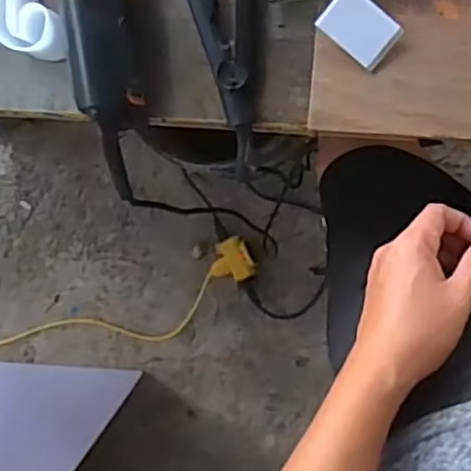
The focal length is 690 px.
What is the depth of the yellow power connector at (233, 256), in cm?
127.7
